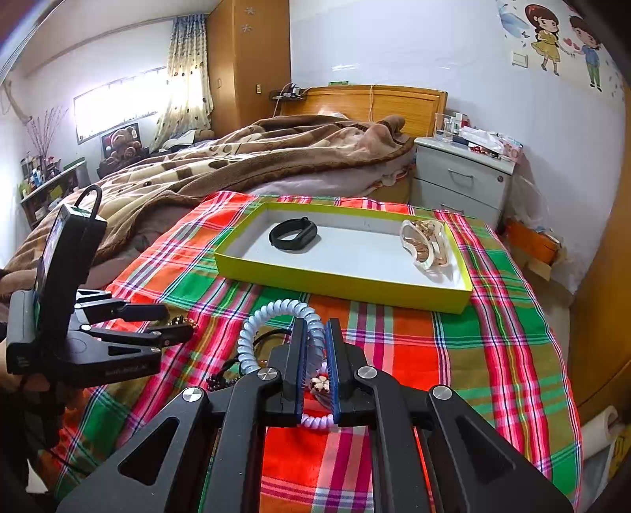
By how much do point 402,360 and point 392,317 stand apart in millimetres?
48

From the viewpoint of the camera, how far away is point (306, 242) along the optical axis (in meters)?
0.313

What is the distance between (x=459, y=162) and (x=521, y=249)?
505 mm

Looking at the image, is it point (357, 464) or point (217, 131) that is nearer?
point (357, 464)

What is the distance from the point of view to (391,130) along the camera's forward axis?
86.4 cm

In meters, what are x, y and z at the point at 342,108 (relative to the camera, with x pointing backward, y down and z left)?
(-1.412, -1.075, -0.197)

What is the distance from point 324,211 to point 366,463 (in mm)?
316

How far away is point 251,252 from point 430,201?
32.21 inches

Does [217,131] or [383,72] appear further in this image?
[217,131]

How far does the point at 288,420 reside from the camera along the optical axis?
2.56 inches

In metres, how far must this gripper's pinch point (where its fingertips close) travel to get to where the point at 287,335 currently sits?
0.084

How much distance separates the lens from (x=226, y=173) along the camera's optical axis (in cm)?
59.2

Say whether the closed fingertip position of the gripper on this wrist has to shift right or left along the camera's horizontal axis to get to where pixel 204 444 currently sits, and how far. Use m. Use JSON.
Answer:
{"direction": "left", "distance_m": 0.034}

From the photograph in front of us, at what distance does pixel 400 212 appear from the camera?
0.392 meters

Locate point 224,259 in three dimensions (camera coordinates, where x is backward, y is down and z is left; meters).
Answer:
(-0.252, -0.006, 0.096)

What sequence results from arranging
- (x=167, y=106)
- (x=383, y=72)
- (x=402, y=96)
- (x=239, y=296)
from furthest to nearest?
(x=167, y=106), (x=383, y=72), (x=402, y=96), (x=239, y=296)

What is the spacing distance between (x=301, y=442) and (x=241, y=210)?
373 mm

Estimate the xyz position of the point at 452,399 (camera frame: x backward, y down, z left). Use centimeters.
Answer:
(-6.0, 4.3, -4.5)

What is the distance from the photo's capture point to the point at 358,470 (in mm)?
115

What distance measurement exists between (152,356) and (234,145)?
114.2 cm

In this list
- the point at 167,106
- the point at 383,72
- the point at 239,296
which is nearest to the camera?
the point at 239,296

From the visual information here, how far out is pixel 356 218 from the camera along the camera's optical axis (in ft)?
1.136

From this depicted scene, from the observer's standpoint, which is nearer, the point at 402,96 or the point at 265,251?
the point at 265,251

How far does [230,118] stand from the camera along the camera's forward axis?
1782 mm

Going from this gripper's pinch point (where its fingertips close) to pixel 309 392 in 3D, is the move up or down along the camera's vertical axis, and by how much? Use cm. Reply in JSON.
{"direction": "down", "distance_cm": 6.0}

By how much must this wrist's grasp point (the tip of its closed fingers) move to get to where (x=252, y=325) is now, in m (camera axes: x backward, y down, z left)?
(-0.005, -0.002, 0.036)

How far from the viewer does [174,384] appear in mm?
164
